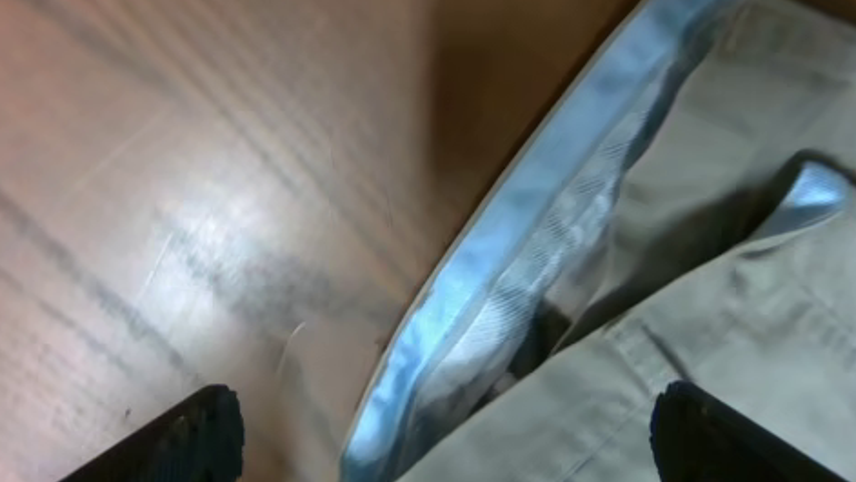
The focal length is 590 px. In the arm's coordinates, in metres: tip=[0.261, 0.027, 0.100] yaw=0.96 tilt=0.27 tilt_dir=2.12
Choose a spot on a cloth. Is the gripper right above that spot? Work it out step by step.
Cloth: at (831, 304)
Spot straight below the gripper: (411, 237)
Gap right in the picture ≈ 0.148 m
Gap up in the picture ≈ -0.022 m
Picture right, in the arm's axes = (cos(yaw), sin(yaw)) = (cos(0.96), sin(0.96)) = (0.574, 0.819)
Picture up, in the arm's axes = (-sin(yaw), cos(yaw)) = (-0.819, 0.574)
Move = gap right * picture right + gap up * picture up = 0.148 * (0.574, 0.819) + (-0.022) * (-0.819, 0.574) = (0.103, 0.109) m
New position = tip + move = (0.261, 0.027) + (0.103, 0.109) = (0.364, 0.136) m
Distance to move = sqrt(0.103^2 + 0.109^2) = 0.150 m
Lined up (within 0.02 m)? 0.150 >= 0.02, so no
